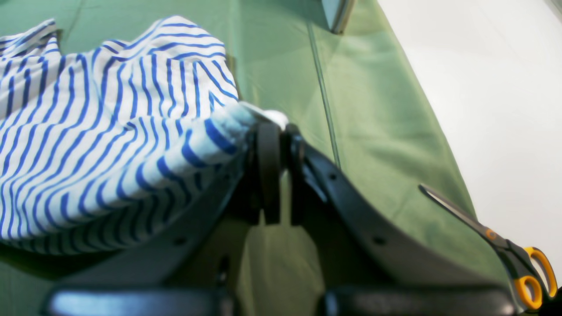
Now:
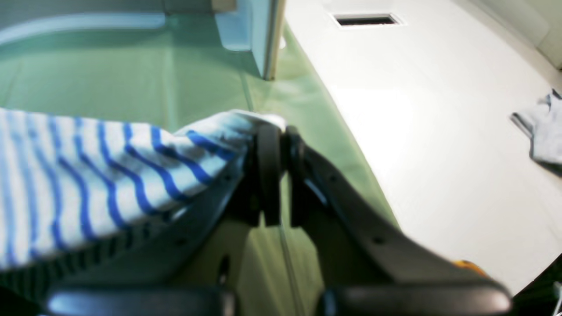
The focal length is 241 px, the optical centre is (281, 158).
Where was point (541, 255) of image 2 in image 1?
out of view
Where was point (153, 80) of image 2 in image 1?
[218, 23]
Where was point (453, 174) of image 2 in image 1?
[537, 158]
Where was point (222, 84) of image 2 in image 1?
[288, 33]
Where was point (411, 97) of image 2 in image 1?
[497, 69]
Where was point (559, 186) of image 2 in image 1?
out of view
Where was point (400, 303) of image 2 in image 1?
on the gripper
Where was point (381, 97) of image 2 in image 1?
[462, 65]
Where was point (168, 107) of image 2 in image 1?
[233, 52]
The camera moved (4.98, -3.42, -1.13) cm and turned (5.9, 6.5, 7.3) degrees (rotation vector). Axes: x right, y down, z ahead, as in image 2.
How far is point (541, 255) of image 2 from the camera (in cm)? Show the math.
Match in image 1: out of view, so can't triangulate
Depth by eye ≈ 35.1 cm
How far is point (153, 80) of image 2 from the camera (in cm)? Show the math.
Match in image 1: (218, 23)
Lens distortion: small
Corrected for the turn = (218, 23) rotated by (-5.9, -6.5, -7.3) degrees = (177, 60)
Disparity in x = 177 - 153 = 24 px
Pixels from centre = 177 - 281 = -104 px
Depth = (focal length · move right - pixels from centre · move ahead) / disparity = (241 · 4.98 - (-104) · (-1.13)) / 24 = (1200.18 - 117.52) / 24 = 1082.66 / 24 = 45.1 cm
